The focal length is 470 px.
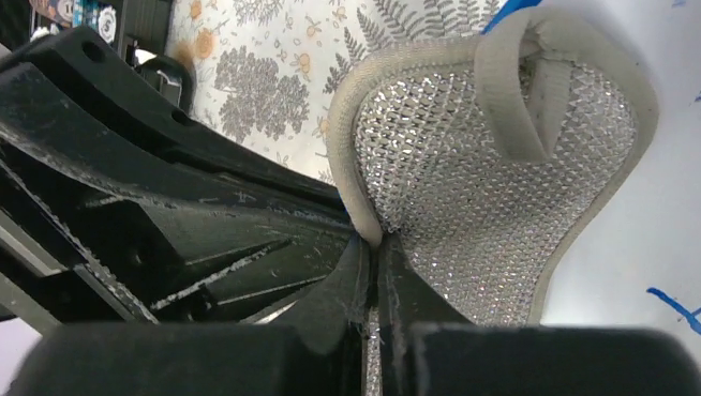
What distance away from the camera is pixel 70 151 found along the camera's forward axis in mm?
122

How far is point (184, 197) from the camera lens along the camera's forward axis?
0.134m

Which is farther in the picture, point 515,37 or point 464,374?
point 515,37

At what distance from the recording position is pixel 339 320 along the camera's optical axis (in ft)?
0.257

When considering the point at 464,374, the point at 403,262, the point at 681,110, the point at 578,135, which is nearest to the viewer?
the point at 464,374

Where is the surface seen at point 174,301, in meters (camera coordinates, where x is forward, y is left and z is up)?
(0.154, 0.057, -0.033)

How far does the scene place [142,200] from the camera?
0.423 ft

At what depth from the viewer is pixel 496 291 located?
0.559 ft

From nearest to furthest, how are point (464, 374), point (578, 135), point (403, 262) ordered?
point (464, 374)
point (403, 262)
point (578, 135)

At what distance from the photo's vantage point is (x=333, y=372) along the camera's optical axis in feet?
0.157

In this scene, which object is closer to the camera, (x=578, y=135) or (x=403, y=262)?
(x=403, y=262)

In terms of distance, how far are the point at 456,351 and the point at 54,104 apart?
0.427ft

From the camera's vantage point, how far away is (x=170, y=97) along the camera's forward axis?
1.595 feet

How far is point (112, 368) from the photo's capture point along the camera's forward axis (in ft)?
0.111

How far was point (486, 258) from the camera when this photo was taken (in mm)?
162

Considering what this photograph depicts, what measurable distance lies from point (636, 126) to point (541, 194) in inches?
1.35

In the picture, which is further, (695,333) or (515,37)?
(695,333)

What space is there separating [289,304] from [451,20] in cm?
22.8

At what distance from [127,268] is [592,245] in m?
0.241

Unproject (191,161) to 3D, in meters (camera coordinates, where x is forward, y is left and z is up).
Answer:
(0.148, 0.050, 0.012)

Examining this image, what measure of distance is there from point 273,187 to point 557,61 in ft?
0.309

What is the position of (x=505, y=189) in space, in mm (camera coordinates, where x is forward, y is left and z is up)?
(144, -49, 3)

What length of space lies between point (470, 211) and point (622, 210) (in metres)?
0.156
